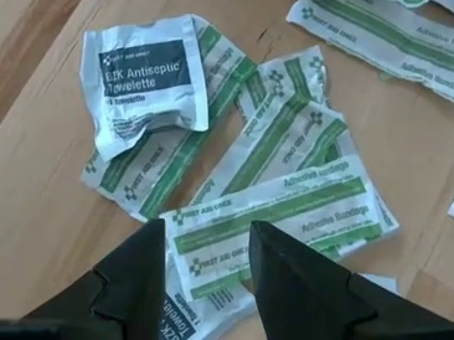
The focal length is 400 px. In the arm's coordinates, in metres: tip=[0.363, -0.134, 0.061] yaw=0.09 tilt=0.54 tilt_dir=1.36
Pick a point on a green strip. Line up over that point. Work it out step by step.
Green strip: at (212, 235)
Where the gripper would land: (175, 240)
Error right in the image ≈ 0.015 m
Error up in the image ≈ 0.003 m
Image right, in the arm's axes = (cos(yaw), sin(yaw)) = (cos(0.09), sin(0.09)) = (0.996, 0.090)
Image up, in the arm's axes = (-sin(yaw), cos(yaw)) = (-0.090, 0.996)
Move = error right * image right + error up * image up = 0.015 * (0.996, 0.090) + 0.003 * (-0.090, 0.996) = (0.015, 0.004) m
New position = tip + move = (0.363, -0.134) + (0.015, 0.004) = (0.378, -0.130) m
Length of the move = sqrt(0.015^2 + 0.004^2) = 0.016 m
Lined up before moving (within 0.02 m)? 0.016 < 0.02, so yes
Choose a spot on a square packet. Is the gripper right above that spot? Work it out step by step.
Square packet: at (140, 73)
Where the gripper would land: (175, 240)
Error right in the image ≈ -0.014 m
Error up in the image ≈ 0.068 m
Image right, in the arm's axes = (cos(yaw), sin(yaw)) = (cos(0.09), sin(0.09)) = (0.996, 0.090)
Image up, in the arm's axes = (-sin(yaw), cos(yaw)) = (-0.090, 0.996)
Move = error right * image right + error up * image up = -0.014 * (0.996, 0.090) + 0.068 * (-0.090, 0.996) = (-0.020, 0.066) m
New position = tip + move = (0.363, -0.134) + (-0.020, 0.066) = (0.343, -0.068) m
Length of the move = sqrt((-0.020)^2 + 0.066^2) = 0.069 m
Lined up (within 0.02 m)? 0.069 >= 0.02, so no
